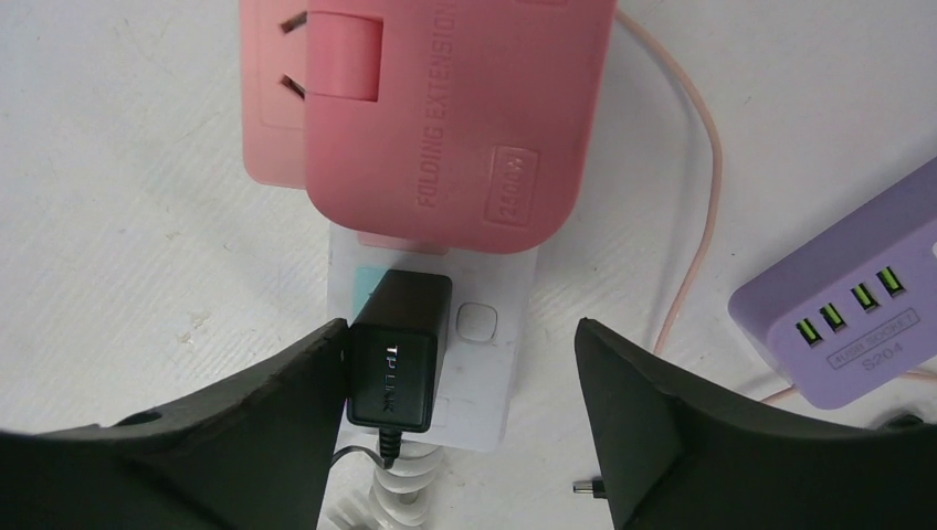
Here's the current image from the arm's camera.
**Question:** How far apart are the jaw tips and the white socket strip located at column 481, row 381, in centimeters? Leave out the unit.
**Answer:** 5.4

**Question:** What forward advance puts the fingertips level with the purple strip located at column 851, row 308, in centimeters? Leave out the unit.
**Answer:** 1.4

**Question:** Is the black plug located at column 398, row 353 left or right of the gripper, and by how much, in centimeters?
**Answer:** left by 1.8

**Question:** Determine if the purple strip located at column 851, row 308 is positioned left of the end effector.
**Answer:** No.

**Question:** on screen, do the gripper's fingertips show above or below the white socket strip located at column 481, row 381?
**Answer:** Above.

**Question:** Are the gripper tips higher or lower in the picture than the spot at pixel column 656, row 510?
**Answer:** Higher.

